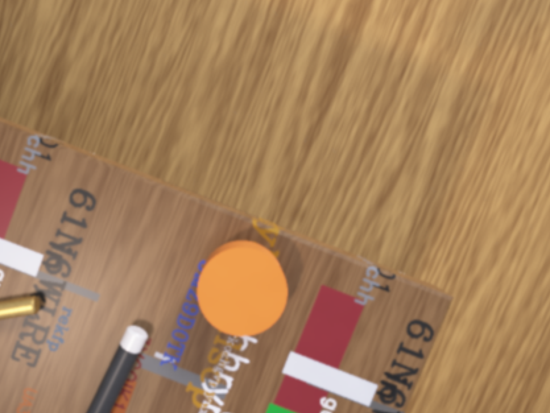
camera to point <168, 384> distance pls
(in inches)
approx. 10.2 inches

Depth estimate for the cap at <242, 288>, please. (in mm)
approx. 236 millimeters

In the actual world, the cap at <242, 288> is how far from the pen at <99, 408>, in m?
approx. 0.092 meters

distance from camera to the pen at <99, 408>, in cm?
approx. 24.6 centimeters

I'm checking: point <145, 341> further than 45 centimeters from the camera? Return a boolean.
false

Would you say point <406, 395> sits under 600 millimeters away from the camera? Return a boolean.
true

